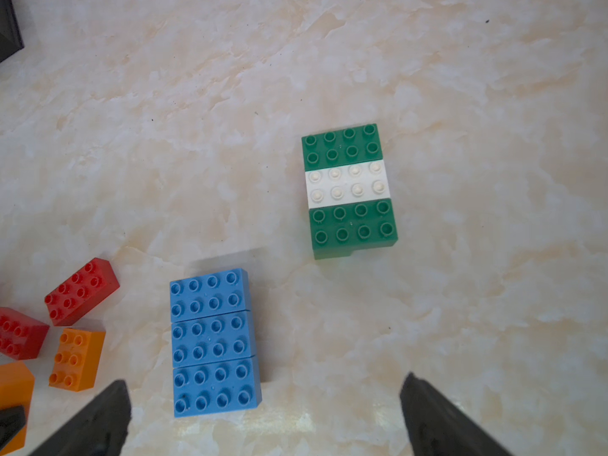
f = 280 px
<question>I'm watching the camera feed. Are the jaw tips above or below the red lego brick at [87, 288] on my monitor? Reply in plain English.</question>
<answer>The jaw tips appear below the red lego brick at [87, 288] in the 2D image.</answer>
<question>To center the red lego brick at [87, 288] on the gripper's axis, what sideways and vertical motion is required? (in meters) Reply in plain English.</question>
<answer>Aligning the claw with the red lego brick at [87, 288] in gripper coordinates takes 0.181 m to the left and 0.076 m down.</answer>
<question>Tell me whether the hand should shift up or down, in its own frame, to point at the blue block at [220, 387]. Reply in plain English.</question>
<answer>In the end effector's frame, the vertical direction toward the blue block at [220, 387] is down.</answer>
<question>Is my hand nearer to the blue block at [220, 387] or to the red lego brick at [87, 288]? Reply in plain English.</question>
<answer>Comparing the blue block at [220, 387] with the red lego brick at [87, 288], the fingertips are nearer to the blue block.</answer>
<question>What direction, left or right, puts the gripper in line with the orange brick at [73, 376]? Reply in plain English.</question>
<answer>Compared with the jaws, the orange brick at [73, 376] is off to the left.</answer>
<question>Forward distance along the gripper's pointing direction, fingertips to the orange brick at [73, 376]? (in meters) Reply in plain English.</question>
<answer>Measured along the approach axis, the fingertips are short of the orange brick at [73, 376] by 0.113 m.</answer>
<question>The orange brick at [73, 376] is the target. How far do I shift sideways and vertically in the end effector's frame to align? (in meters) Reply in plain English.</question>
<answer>The sideways and vertical offset from the gripper's axis to the orange brick at [73, 376] is 0.177 m to the left and 0.127 m down.</answer>
